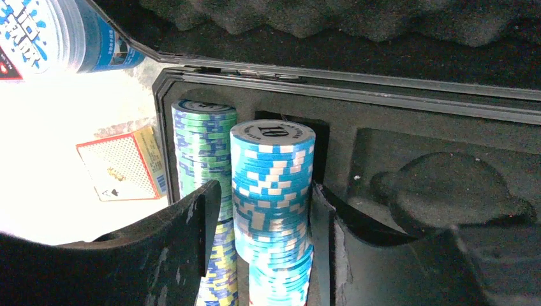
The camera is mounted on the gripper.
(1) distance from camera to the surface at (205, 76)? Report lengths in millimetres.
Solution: 148 millimetres
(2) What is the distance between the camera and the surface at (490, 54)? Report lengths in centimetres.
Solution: 9.9 centimetres
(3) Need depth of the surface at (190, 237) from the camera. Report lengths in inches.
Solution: 4.0 inches
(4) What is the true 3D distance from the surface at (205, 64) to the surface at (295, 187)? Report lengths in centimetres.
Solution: 7.8 centimetres
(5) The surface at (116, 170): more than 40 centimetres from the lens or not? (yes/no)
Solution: no
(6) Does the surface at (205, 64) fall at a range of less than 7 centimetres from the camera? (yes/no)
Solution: no
